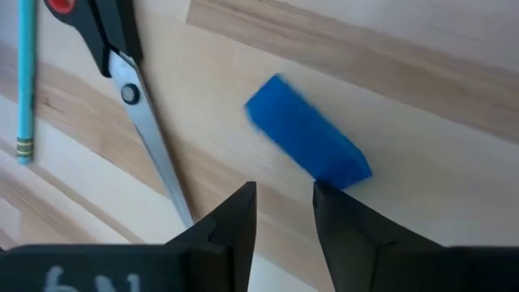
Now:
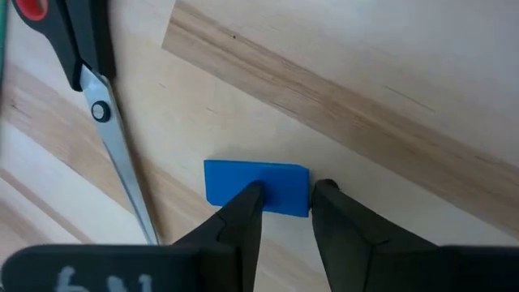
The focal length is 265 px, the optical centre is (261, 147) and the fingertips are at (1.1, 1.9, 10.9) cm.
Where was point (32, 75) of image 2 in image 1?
[63, 71]
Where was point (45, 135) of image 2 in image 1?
[77, 127]
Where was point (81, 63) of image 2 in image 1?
[109, 49]
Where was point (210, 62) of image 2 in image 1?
[235, 28]
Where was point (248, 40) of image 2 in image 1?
[270, 3]
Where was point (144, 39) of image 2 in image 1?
[168, 16]
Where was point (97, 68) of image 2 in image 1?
[125, 51]
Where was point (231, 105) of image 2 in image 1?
[260, 69]
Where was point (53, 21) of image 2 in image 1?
[80, 10]
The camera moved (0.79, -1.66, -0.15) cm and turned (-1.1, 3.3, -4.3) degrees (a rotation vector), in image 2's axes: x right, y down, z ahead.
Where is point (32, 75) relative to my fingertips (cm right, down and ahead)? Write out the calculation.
Match in image 1: (63, 71)
Lens distortion: small
With the camera's turn undone = (63, 71) rotated by (1.1, -3.3, 4.3) degrees = (44, 46)
Parallax in y = 46 - 75 = -29 px
Pixels from centre = 46 - 147 = -101 px
Depth = (focal length * move down - pixels from centre * move ahead) / parallax = (265 * (-1.66) - (-101) * (-0.15)) / (-29) = (-439.9 - 15.15) / (-29) = -455.05 / (-29) = 15.7 cm
Right of the camera ~ -13.8 cm
Down from the camera ~ -4.3 cm
From the fingertips = (right, down, depth) - fingertips = (-13.8, -4.3, 15.7) - (1.1, 1.9, 10.9) = (-14.9, -6.2, 4.8) cm
Between the fingers? no
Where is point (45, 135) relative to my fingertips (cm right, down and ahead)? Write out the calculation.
Match in image 1: (77, 127)
Lens distortion: small
With the camera's turn undone = (77, 127) rotated by (1.1, -3.3, 4.3) degrees = (55, 106)
Parallax in y = 106 - 135 = -29 px
Pixels from centre = 106 - 147 = -41 px
Depth = (focal length * move down - pixels from centre * move ahead) / parallax = (265 * (-1.66) - (-41) * (-0.15)) / (-29) = (-439.9 - 6.15) / (-29) = -446.05 / (-29) = 15.4 cm
Right of the camera = (x - centre x) * depth / focal length = (45 - 261) * 15.4 / 265 = -12.6 cm
Down from the camera = (y - centre y) * depth / focal length = (135 - 147) * 15.4 / 265 = -0.7 cm
From the fingertips = (right, down, depth) - fingertips = (-12.6, -0.7, 15.4) - (1.1, 1.9, 10.9) = (-13.7, -2.6, 4.5) cm
Between the fingers? no
